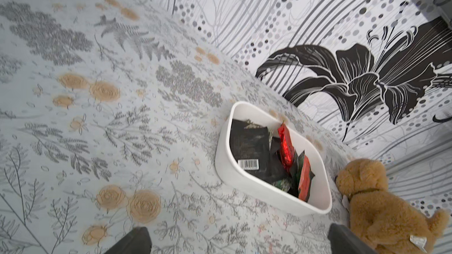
> With respect to the gripper, is the barcoded sachet @ [248, 156] located on the left or on the right?
Right.
> How far is the barcoded sachet @ [248, 156] in front of your fingers, counting only the gripper's forward direction, in mm?
Roughly 222 mm.
